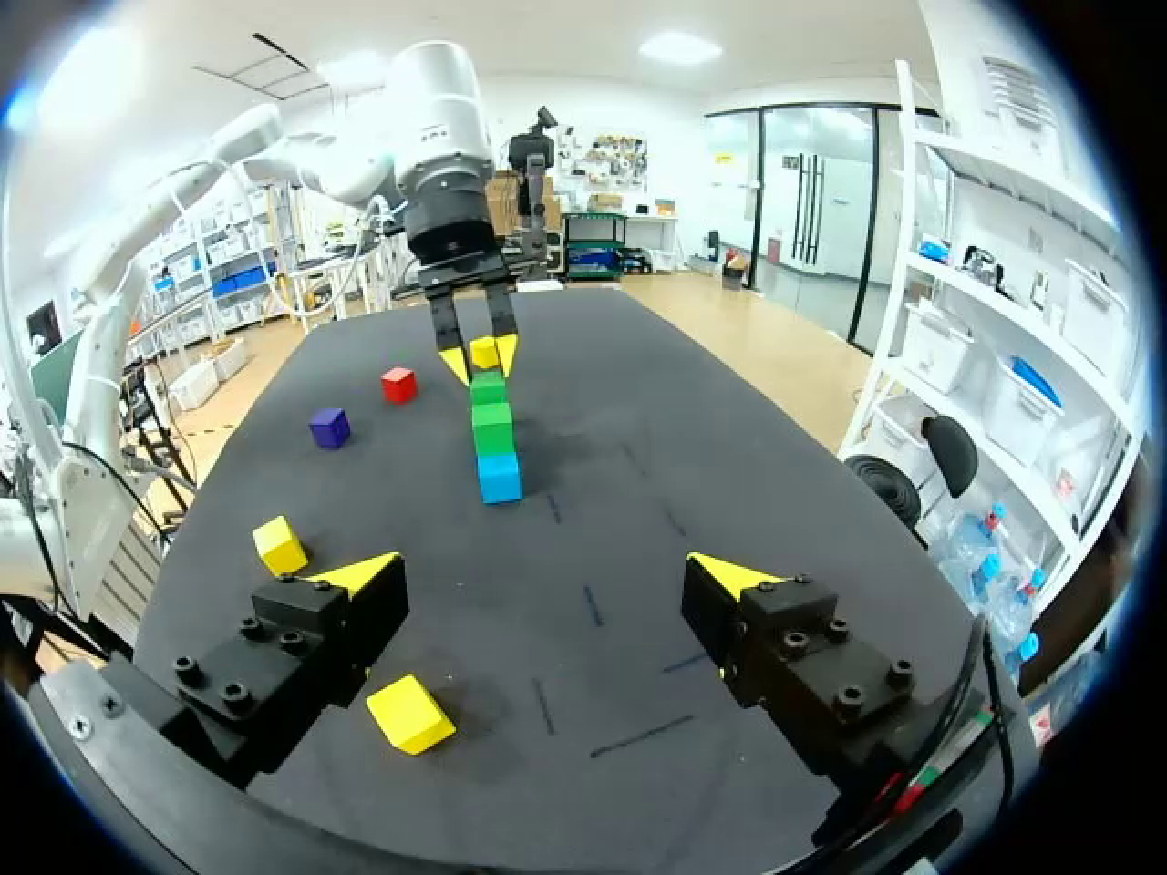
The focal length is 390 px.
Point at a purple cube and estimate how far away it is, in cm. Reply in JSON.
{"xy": [330, 423], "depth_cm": 33.7}
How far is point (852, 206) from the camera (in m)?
2.375
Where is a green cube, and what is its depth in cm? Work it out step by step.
Position in the image: (493, 420)
Opposite edges: (490, 403), (495, 454)
Size in pixels = √((495 - 490)² + (454 - 403)²) = 51 px
Real size ≈ 4.0 cm
Depth = focal length · real size / size in pixels = 390 · 4.0 / 51 = 30.6 cm
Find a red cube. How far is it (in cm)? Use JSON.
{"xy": [398, 383], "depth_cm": 41.0}
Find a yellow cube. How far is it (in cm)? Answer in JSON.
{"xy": [403, 710], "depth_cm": 13.3}
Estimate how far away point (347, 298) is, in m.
3.519
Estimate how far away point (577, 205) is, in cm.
413.3
